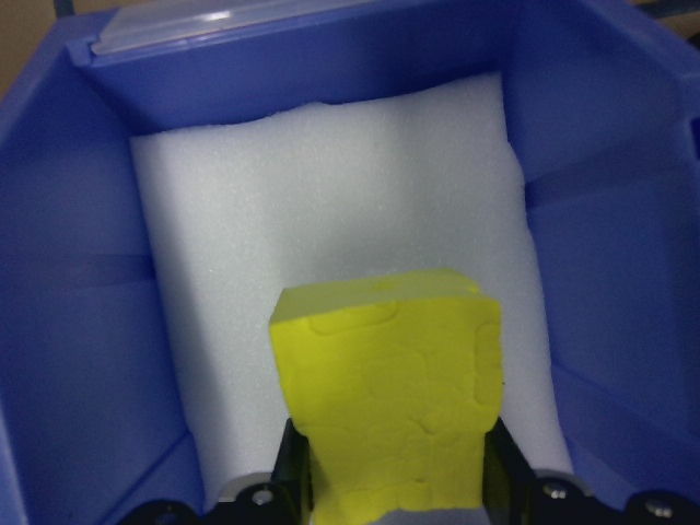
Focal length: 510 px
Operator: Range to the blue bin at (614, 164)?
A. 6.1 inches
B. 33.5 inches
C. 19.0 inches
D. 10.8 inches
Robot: A
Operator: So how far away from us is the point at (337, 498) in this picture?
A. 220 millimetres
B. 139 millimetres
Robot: B
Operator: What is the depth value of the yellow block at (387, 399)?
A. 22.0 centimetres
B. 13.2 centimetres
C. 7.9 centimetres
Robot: B
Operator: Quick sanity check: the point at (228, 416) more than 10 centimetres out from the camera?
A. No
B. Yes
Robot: B
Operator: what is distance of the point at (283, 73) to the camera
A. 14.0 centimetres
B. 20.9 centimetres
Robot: B
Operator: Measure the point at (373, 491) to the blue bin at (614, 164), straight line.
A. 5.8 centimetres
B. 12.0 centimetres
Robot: B
